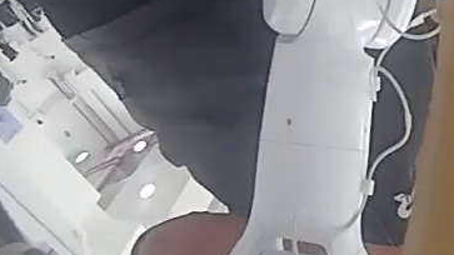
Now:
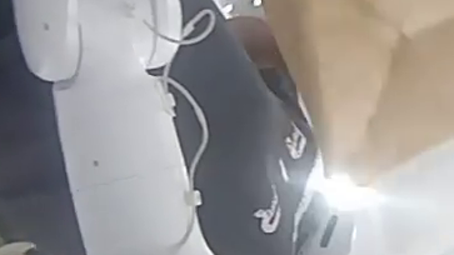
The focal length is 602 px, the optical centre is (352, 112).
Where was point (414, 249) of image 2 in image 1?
out of view
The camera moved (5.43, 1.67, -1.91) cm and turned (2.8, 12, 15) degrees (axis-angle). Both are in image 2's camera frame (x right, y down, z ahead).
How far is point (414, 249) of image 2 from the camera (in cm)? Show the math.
Match in image 1: out of view, so can't triangulate
Depth by eye: about 617.0 cm
